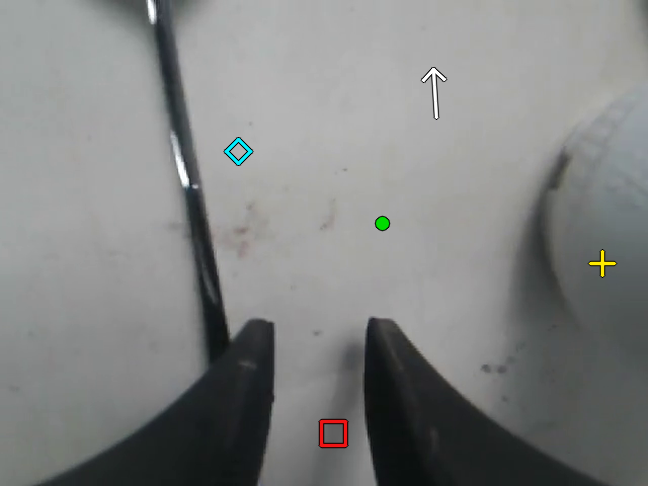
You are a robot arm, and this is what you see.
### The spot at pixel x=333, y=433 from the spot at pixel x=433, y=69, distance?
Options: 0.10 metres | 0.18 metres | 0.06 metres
0.10 metres

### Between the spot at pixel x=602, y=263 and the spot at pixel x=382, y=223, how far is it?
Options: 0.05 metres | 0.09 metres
0.05 metres

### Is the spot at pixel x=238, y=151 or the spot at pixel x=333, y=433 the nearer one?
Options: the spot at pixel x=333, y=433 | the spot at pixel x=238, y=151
the spot at pixel x=238, y=151

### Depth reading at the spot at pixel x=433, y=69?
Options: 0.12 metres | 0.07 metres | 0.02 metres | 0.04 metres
0.12 metres

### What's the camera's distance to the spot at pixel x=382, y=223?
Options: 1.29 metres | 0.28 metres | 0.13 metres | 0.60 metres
0.13 metres

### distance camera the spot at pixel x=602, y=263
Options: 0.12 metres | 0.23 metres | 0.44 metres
0.12 metres

